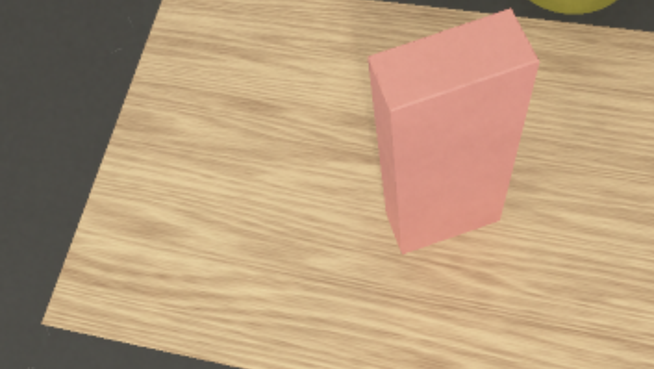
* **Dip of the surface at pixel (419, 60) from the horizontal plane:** 0 deg
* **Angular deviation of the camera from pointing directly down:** 24 deg
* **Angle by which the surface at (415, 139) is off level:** 90 deg
